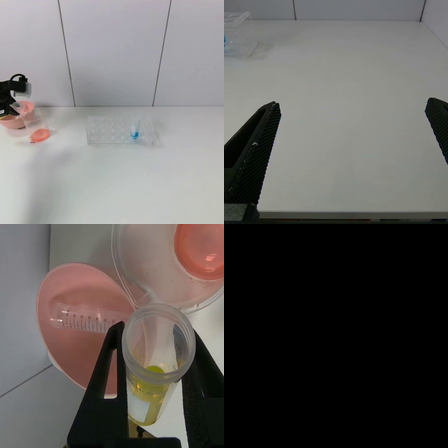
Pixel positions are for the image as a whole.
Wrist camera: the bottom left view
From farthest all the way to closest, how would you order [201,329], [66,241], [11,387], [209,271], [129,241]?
[11,387]
[66,241]
[201,329]
[209,271]
[129,241]

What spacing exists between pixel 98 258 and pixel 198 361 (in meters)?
0.23

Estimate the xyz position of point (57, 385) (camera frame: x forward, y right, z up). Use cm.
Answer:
(52.2, -12.1, -11.2)

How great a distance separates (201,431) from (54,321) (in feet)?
0.76

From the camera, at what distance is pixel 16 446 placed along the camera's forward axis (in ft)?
1.59

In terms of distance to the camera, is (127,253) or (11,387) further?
(11,387)

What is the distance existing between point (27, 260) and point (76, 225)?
0.08 meters

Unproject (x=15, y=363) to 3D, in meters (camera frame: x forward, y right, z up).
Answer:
(0.378, -0.155, -0.044)

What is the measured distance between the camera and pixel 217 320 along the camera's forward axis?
0.746 feet

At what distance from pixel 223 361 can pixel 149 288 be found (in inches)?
5.51

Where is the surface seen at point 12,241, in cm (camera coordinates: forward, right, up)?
(27.8, -11.8, 11.3)

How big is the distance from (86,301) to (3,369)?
0.600ft

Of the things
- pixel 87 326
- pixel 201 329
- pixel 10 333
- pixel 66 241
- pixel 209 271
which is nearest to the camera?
pixel 209 271

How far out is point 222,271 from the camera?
0.20 m

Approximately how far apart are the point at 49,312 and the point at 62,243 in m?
0.10

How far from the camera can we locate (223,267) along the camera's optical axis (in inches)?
7.94

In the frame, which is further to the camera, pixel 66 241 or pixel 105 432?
pixel 66 241

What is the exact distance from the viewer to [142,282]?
16.0 centimetres

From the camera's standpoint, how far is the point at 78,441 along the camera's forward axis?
0.219ft

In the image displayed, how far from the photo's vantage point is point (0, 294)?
299mm

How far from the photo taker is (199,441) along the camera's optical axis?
0.07m

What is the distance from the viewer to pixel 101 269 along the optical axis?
0.656 ft

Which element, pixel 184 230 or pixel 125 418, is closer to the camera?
pixel 125 418
